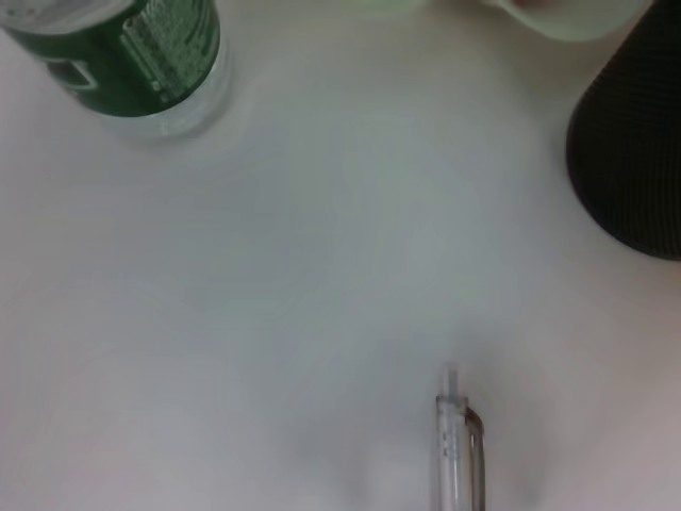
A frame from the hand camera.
In this photo, does pixel 521,209 lie less than 20 inches from the point the shot was taken from?
yep

Need depth of pixel 27,175 from the camera. I need it in inches. Just the number.
9.5

Distance from camera to pixel 619,459: does it exceed 4.4 inches?
yep

Distance from pixel 619,459 to pixel 521,209 (inches)? Just the number.
3.5

If I drew a straight line from pixel 541,221 to pixel 365,282, how long would it be (inches)? Just the number.
2.6

